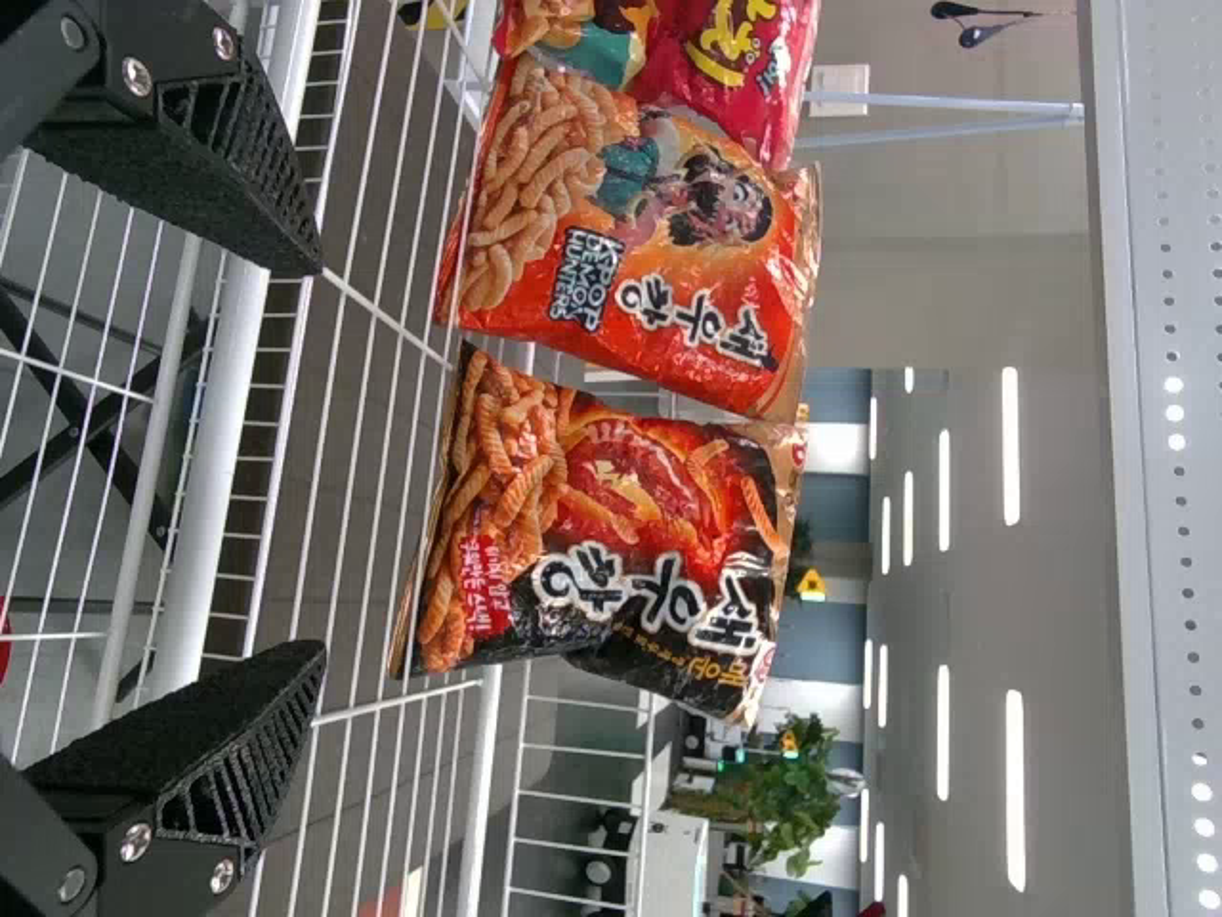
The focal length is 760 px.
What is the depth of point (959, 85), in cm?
148.7
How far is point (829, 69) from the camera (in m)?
1.559
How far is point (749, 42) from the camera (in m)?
0.431
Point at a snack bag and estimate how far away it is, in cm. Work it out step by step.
Pixel: (631, 243)
Endpoints: (474, 185), (813, 291)
Size in pixels = sqrt((813 - 474)^2 + (291 - 185)^2) = 355 px
True size ≈ 19.8 cm
Depth = focal length * true size / size in pixels = 760 * 19.8 / 355 = 42.4 cm
